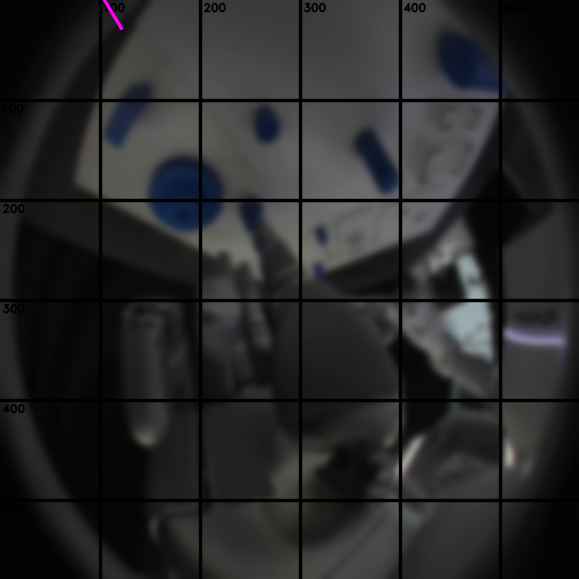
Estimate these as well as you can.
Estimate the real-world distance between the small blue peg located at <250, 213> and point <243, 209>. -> Around 0.8 cm, point to point.
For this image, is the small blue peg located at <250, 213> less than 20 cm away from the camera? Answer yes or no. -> yes
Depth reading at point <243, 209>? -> 13.5 cm or so.
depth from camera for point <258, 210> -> Estimated at 13.5 cm.
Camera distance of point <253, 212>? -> Roughly 13.3 cm.
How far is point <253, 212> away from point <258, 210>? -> approx 0.5 cm
